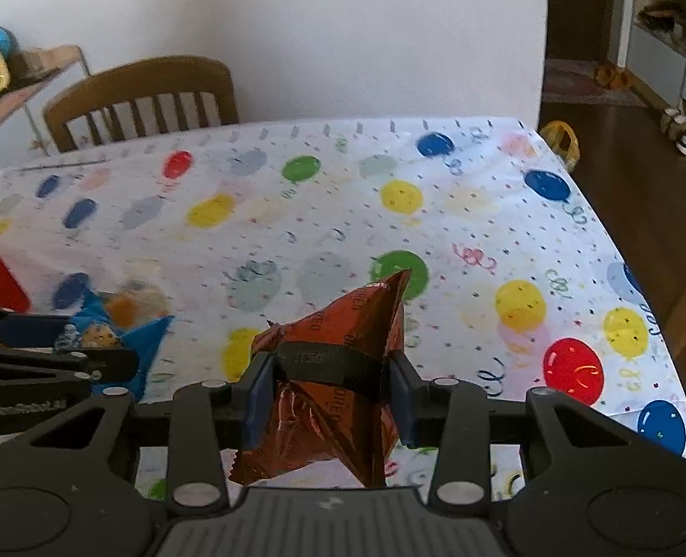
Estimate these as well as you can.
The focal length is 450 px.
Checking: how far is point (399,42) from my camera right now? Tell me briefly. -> Its depth is about 99.7 cm.
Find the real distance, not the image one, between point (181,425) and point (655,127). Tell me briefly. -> 250.0 cm
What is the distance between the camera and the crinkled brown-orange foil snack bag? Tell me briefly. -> I'd say 12.3 cm.
